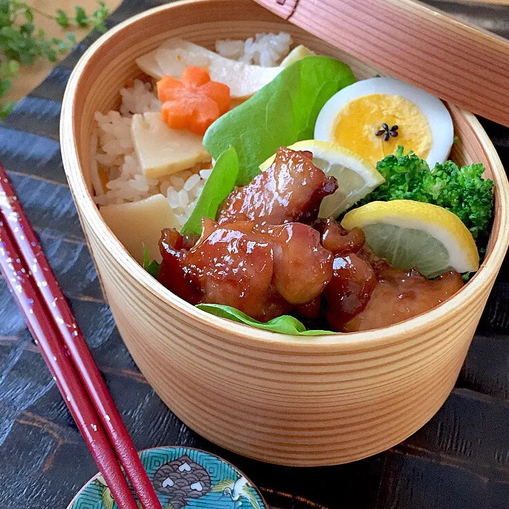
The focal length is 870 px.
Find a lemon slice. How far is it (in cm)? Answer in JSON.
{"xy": [416, 235], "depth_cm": 25.3}
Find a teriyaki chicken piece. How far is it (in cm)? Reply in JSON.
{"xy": [281, 193], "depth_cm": 25.8}
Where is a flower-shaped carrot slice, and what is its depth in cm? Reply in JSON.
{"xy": [193, 100], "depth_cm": 32.1}
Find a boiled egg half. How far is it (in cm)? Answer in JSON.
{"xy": [386, 120], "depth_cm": 30.8}
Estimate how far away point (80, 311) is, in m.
0.326
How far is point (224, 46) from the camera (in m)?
0.362
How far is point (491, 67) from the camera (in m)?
0.274
